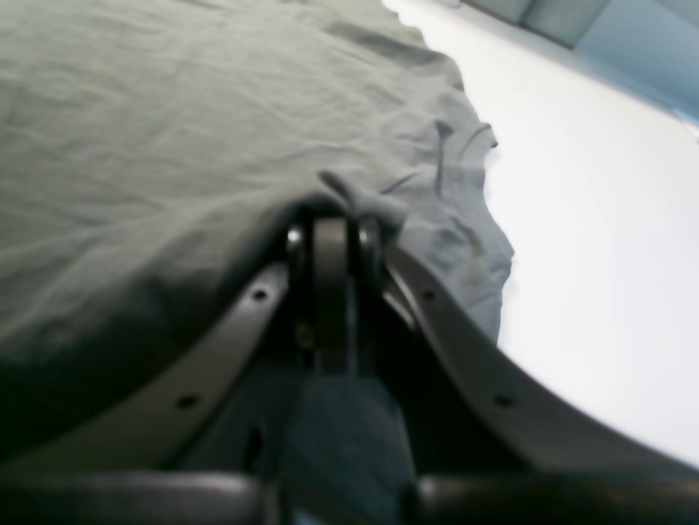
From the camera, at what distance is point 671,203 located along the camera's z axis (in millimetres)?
416

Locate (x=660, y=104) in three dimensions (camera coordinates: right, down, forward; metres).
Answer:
(0.494, -0.251, 0.642)

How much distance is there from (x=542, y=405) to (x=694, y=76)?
859 mm

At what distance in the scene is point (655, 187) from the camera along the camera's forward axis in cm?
42.8

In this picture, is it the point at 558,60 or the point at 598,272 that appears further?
the point at 558,60

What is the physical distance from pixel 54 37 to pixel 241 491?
275 mm

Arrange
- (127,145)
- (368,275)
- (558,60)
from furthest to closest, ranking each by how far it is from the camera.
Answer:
1. (558,60)
2. (127,145)
3. (368,275)

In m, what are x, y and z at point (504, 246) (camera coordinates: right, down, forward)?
(0.099, -0.010, 0.257)

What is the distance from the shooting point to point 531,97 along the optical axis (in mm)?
462

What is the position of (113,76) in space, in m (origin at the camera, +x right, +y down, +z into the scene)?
(-0.127, -0.100, 0.211)

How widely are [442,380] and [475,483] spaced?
0.093ft

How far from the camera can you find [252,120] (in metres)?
0.23

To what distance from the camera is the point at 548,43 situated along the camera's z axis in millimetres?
647

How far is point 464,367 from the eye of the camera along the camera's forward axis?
6.5cm

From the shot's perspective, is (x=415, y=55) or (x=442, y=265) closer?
(x=442, y=265)

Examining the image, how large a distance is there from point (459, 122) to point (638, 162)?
0.919 feet

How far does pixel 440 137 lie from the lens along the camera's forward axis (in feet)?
0.93

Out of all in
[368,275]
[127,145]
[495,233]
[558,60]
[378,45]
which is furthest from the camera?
[558,60]

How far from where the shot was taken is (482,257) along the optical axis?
0.24 m

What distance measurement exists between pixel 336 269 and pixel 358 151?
6.47 inches

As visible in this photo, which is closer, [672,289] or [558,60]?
[672,289]

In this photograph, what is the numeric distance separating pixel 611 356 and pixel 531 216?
112 mm

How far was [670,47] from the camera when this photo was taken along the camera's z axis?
63.0 cm
